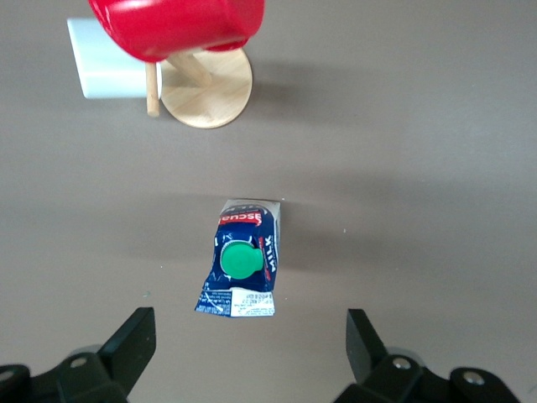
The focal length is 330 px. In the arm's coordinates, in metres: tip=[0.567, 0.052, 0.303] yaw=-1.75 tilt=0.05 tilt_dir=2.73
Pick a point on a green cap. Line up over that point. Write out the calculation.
Green cap: at (241, 259)
Going straight down, the gripper lands at: (260, 258)
Gap right in the image ≈ -0.017 m
Gap up in the image ≈ 0.000 m
Image right, in the arm's axes = (cos(yaw), sin(yaw)) = (cos(-1.75), sin(-1.75)) = (-0.178, -0.984)
Image up, in the arm's axes = (-sin(yaw), cos(yaw)) = (0.984, -0.178)
Move = gap right × image right + gap up × image up = -0.017 × (-0.178, -0.984) + 0.000 × (0.984, -0.178) = (0.003, 0.017) m
New position = tip + move = (0.567, 0.052) + (0.003, 0.017) = (0.570, 0.069) m
Distance to move = √(0.003² + 0.017²) = 0.017 m
Lined up before the move (within 0.02 m)? 0.017 < 0.02, so yes
